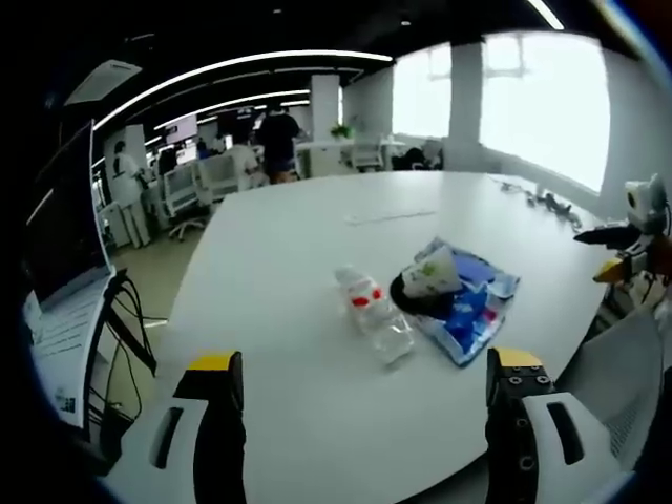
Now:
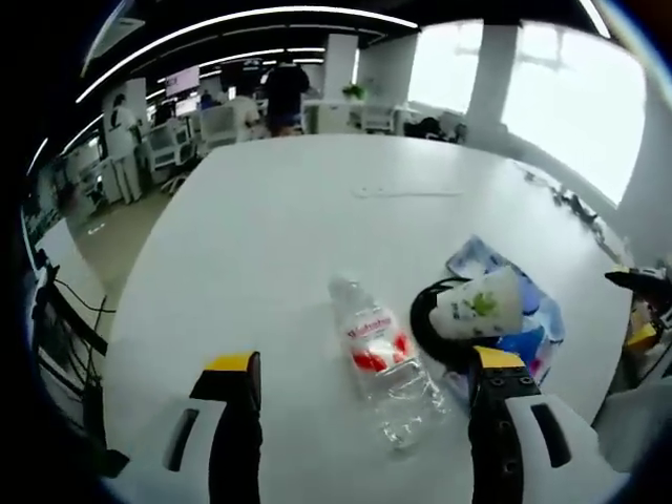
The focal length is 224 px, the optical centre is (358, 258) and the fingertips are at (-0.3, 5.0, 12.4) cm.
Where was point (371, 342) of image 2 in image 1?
[361, 293]
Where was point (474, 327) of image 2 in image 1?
[427, 284]
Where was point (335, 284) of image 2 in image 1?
[339, 271]
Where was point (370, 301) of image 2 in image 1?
[360, 277]
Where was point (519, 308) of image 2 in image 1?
[455, 269]
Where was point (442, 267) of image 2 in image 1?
[412, 261]
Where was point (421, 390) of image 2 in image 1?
[398, 324]
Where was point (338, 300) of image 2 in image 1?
[341, 279]
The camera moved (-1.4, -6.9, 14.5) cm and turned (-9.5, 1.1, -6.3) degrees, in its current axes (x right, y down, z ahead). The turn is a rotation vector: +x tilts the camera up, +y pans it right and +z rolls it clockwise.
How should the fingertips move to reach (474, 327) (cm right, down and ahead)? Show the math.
In image 1: (427, 284)
Lens distortion: too large to triangulate
Depth by eye ≈ 18.3 cm
Right of the camera ≈ 10.9 cm
Down from the camera ≈ 6.4 cm
Offset = (right, down, depth) - fingertips = (10.9, 6.4, 18.3) - (-0.3, 5.0, 12.4) = (11.2, 1.4, 5.9) cm
Would closing now pinch that exact spot? no
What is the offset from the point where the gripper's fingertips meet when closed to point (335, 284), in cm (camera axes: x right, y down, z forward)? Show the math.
In image 1: (339, 271)
Lens distortion: small
Corrected for the turn = (339, 271) rotated by (9.5, -1.1, 6.3) degrees = (335, 231)
Disparity in y = 231 - 284 = -53 px
Pixels from centre = 231 - 258 = -27 px
Depth = (focal length × move down - pixels from centre × move ahead) / disparity = (224 × (-6.9) - (-27) × 14.5) / (-53) = (-1545.6 - (-391.5)) / (-53) = -1154.1 / (-53) = 21.8 cm
Right of the camera = (x - centre x) × depth / focal length = (335 - 358) × 21.8 / 224 = -2.2 cm
Down from the camera = (y - centre y) × depth / focal length = (284 - 258) × 21.8 / 224 = 2.5 cm
Offset = (right, down, depth) - fingertips = (-2.2, 2.5, 21.8) - (-0.3, 5.0, 12.4) = (-1.9, -2.5, 9.4) cm
Would closing now pinch that exact spot? no
